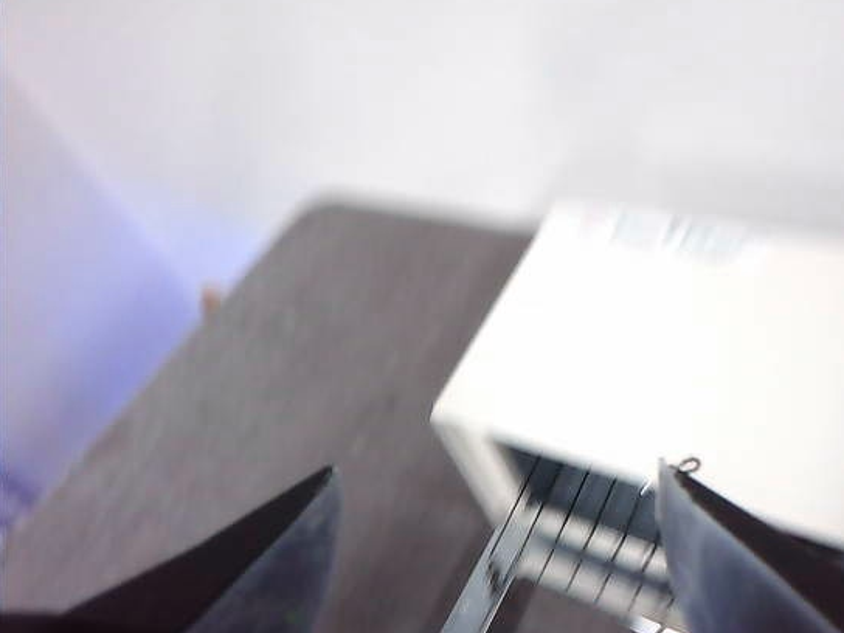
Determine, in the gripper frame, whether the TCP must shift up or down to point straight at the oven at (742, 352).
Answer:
Shift down.
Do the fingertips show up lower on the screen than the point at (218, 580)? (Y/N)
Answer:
N.
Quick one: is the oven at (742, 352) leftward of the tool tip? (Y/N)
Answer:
N
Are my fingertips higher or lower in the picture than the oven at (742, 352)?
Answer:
The fingertips are lower in the picture.
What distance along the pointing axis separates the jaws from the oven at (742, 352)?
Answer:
The oven at (742, 352) is 29.7 cm ahead.
